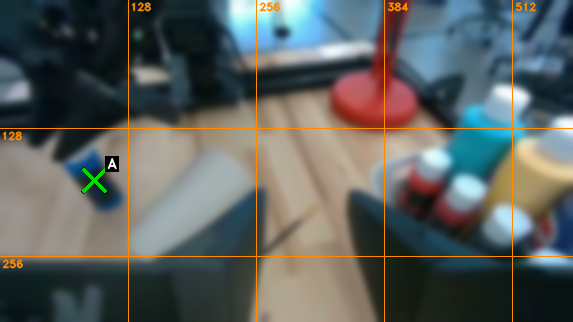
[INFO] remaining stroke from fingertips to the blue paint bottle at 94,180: 7.6 inches
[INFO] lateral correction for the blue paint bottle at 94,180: 8.7 inches to the left
